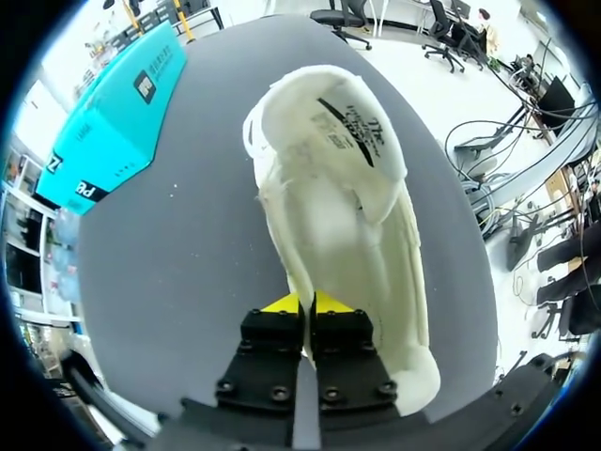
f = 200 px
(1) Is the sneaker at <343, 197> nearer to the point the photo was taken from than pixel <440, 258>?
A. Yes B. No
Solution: A.
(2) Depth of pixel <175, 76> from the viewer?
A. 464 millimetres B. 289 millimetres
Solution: B.
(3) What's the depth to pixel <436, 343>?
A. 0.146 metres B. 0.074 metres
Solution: A.
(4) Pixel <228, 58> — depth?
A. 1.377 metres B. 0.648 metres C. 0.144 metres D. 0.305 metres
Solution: D.
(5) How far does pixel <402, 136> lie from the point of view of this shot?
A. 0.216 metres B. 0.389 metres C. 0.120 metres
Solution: A.
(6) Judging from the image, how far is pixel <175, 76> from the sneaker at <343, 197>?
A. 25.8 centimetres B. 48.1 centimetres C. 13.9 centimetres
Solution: B.
